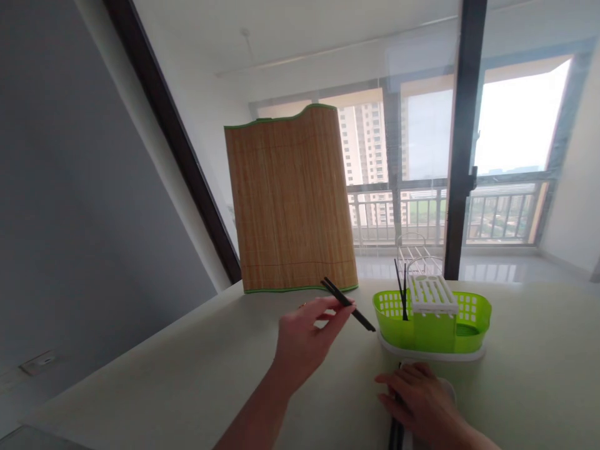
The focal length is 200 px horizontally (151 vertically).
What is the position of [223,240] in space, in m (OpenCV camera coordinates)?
(-0.382, 0.114, 1.187)

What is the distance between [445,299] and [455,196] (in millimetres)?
518

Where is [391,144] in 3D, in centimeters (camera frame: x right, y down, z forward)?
(80.6, -95.7, 164.4)

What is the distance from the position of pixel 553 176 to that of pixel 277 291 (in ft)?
3.779

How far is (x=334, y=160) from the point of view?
25.99 inches

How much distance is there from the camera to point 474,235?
213.6 centimetres

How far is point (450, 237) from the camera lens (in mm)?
650

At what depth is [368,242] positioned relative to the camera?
2834 millimetres

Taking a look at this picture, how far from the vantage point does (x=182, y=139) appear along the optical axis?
3.339ft

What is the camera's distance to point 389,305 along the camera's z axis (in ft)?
1.472

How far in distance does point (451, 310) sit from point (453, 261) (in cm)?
56.6

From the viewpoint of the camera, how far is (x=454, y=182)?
577 mm

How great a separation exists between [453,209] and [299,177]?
57.8 centimetres

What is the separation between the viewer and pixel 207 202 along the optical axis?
112.7 cm

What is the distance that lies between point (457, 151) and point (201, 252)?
50.71 inches

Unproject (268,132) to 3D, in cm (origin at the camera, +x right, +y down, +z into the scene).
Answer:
(-10.0, -43.8, 77.7)

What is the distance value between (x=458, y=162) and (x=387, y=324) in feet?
2.233

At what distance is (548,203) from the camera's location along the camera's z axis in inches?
58.26
